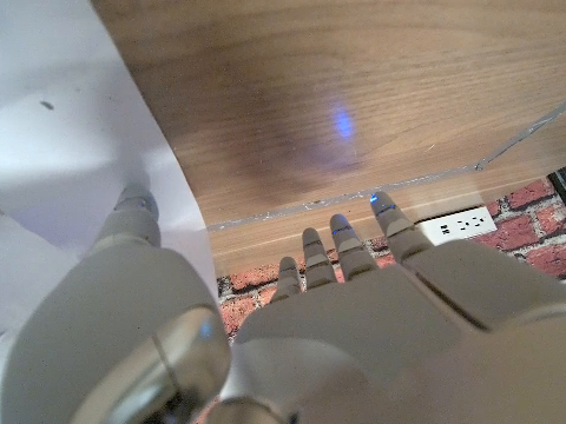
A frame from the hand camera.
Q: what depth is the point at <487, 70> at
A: 5.8 inches
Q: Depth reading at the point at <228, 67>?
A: 3.9 inches
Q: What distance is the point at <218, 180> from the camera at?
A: 6.6 inches
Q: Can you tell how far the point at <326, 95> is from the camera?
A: 5.0 inches
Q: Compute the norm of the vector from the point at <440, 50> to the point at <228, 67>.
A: 3.7 inches
